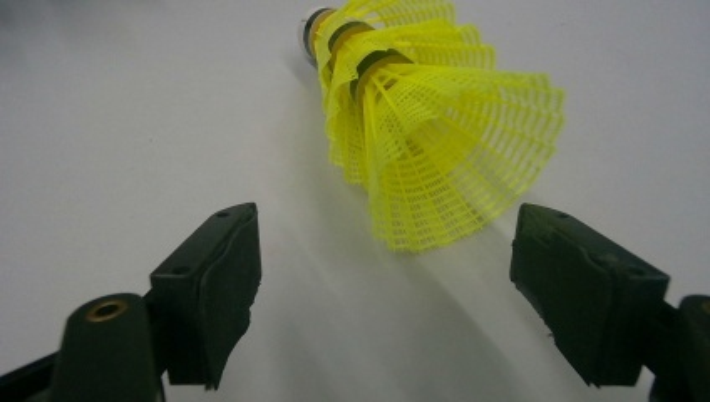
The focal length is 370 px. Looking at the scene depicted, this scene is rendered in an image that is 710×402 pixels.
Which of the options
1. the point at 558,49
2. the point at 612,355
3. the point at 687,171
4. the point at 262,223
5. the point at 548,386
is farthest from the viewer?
the point at 558,49

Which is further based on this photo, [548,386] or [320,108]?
[320,108]

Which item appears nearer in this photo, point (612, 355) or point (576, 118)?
point (612, 355)

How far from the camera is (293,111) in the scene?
168 millimetres

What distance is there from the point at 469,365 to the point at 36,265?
5.55 inches

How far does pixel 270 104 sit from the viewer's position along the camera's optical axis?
170 millimetres

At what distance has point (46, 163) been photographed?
144mm

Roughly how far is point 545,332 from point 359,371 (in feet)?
0.194

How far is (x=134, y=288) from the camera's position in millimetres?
115

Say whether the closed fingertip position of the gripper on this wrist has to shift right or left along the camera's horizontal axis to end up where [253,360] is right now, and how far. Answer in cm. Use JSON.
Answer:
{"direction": "left", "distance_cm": 3.8}

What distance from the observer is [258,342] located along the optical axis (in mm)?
107

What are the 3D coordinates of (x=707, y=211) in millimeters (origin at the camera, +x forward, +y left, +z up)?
(143, -139, -4)

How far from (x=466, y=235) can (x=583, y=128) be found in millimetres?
90

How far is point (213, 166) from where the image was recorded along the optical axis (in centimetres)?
14.6

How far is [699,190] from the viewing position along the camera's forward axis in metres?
0.149

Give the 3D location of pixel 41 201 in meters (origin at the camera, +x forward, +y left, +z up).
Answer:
(0.133, 0.115, 0.000)

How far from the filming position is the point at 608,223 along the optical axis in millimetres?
138

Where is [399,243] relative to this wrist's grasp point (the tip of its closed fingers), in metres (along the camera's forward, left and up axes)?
(0.016, -0.007, -0.009)

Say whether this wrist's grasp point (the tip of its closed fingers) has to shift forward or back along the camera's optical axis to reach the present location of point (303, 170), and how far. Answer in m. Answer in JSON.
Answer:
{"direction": "forward", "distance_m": 0.035}

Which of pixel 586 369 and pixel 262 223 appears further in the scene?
pixel 262 223

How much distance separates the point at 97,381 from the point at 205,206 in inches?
3.67

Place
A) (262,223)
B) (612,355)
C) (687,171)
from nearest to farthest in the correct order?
(612,355), (262,223), (687,171)

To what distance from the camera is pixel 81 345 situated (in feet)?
0.171

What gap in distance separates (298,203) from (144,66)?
0.120 m

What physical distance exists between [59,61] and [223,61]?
0.082m

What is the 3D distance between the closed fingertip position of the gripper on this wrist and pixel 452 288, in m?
0.033

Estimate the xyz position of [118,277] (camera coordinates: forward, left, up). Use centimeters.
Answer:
(11.7, 7.6, -2.5)
